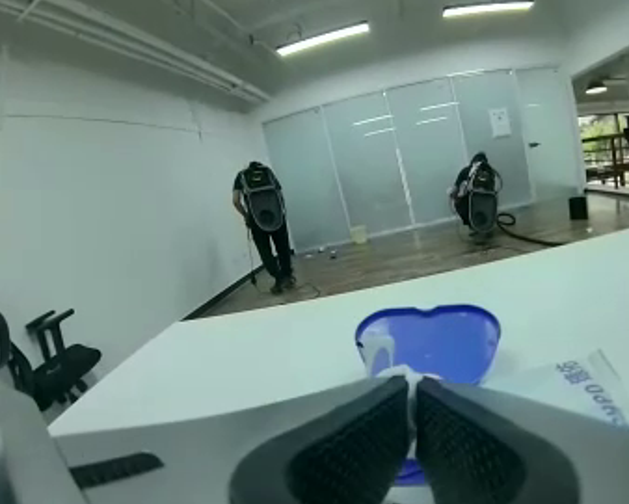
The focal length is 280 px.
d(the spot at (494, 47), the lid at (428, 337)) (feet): 16.1
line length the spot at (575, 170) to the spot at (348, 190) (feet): 12.3
